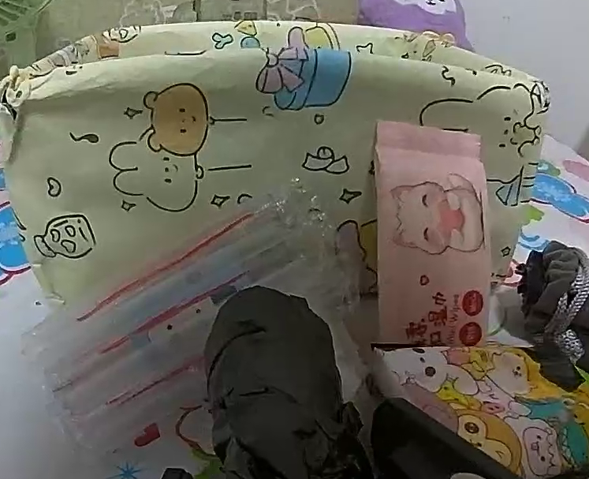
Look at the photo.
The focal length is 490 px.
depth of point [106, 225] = 0.16 meters
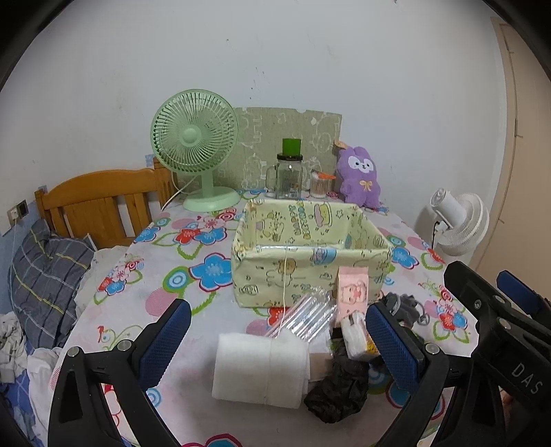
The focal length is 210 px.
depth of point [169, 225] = 0.47 meters
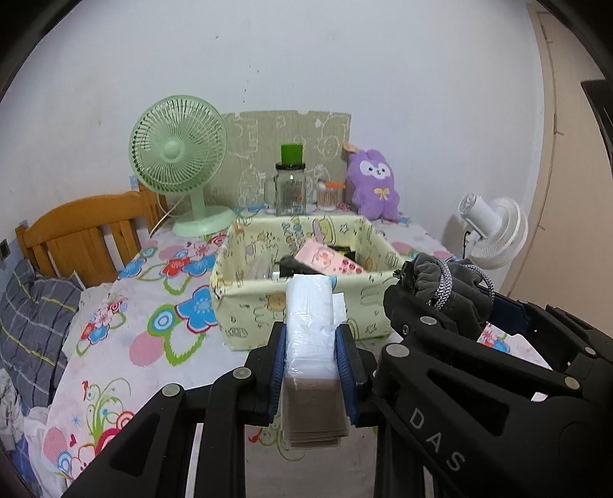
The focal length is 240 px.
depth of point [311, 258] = 0.31 meters
